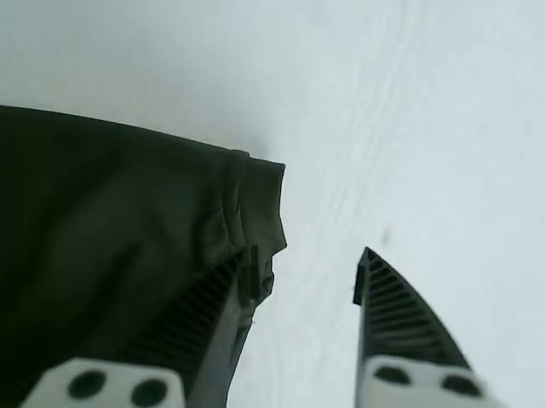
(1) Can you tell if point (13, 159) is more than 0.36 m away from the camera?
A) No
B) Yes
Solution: A) No
